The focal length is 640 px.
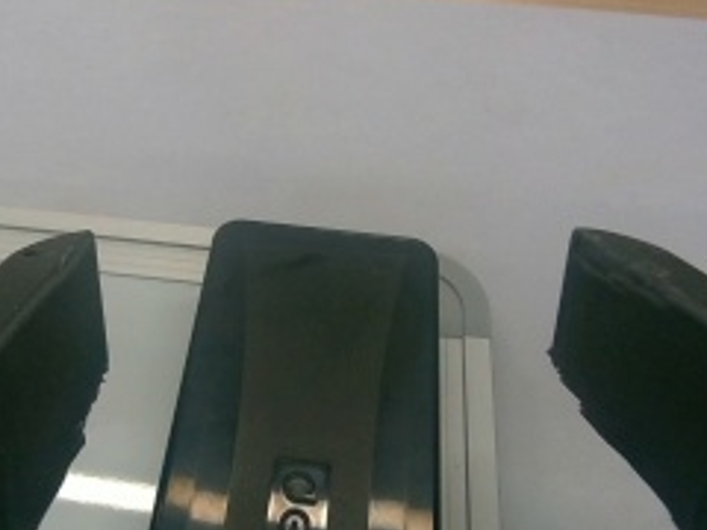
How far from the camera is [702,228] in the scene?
0.680 ft

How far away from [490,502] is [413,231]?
8.1 cm

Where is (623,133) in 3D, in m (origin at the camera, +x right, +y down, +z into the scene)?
(0.090, -0.044, 0.228)

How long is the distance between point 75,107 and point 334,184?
93 millimetres

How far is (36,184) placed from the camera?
0.19 m

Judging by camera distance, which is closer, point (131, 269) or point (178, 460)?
point (178, 460)

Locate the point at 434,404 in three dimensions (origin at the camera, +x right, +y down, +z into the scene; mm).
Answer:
(15, 27, 126)

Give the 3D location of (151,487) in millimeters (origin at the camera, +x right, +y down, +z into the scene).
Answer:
(-46, 50, 139)

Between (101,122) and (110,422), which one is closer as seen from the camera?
(110,422)

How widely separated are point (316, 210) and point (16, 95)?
11.4cm

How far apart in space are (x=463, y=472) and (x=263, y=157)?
113mm

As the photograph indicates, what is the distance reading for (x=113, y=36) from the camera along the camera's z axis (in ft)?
0.76

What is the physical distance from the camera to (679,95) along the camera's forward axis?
0.24m

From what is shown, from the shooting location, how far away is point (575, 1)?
310 millimetres

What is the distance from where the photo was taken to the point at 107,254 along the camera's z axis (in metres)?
0.17

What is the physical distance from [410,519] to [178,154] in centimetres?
13.7

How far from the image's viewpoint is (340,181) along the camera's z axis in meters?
0.20

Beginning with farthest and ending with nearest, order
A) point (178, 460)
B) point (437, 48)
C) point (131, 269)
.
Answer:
point (437, 48) → point (131, 269) → point (178, 460)

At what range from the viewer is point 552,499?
0.15 m

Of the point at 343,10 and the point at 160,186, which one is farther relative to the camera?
the point at 343,10

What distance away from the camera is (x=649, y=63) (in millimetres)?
252

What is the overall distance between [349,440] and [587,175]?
137mm

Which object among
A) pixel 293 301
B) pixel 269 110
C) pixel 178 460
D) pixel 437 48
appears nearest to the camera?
pixel 178 460
